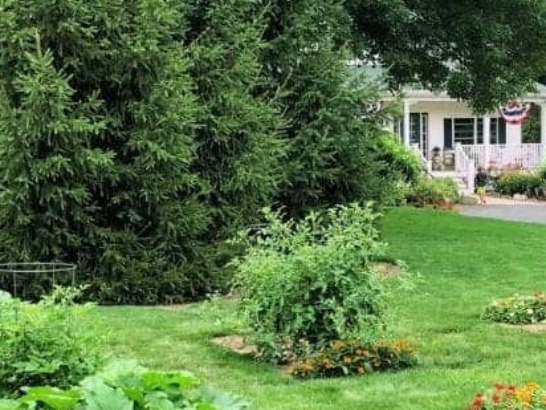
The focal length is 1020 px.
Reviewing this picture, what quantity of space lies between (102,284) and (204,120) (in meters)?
2.16

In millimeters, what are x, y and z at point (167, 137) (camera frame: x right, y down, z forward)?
(-1068, -695, 10833)

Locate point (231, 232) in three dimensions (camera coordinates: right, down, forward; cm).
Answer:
(-45, 31, 1160)

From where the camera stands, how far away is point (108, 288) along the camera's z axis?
35.3ft

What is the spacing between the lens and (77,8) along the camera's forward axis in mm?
10490

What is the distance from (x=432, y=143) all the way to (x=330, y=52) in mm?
23665

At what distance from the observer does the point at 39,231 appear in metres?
10.7

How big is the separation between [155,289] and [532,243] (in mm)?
8009

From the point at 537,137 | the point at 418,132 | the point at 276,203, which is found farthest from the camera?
the point at 537,137

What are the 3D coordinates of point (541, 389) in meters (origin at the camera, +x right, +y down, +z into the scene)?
(1.66, 1.14, 6.18)

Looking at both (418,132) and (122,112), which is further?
(418,132)

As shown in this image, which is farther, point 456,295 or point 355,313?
point 456,295

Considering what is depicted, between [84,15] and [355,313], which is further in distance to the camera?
[84,15]

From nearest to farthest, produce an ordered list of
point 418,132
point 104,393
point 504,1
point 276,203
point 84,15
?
point 104,393 → point 84,15 → point 276,203 → point 504,1 → point 418,132

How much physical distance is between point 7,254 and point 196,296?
6.48 feet

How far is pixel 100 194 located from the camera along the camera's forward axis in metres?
11.0

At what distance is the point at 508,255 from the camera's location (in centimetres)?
1505

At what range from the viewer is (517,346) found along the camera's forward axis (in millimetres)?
7942

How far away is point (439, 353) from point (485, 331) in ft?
3.63

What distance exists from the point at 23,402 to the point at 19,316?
1167mm

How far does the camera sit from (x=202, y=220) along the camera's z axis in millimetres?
11052

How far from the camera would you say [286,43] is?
1369 cm

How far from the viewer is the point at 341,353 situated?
7255 millimetres
